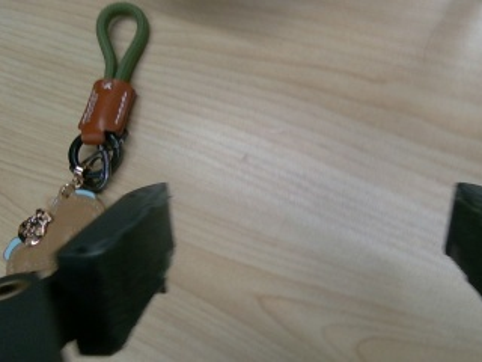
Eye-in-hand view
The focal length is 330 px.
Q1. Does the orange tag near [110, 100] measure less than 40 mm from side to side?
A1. yep

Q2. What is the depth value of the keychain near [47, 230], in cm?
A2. 17 cm

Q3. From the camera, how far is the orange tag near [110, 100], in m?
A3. 0.18 m

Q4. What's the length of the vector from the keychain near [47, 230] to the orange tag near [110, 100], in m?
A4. 0.08 m

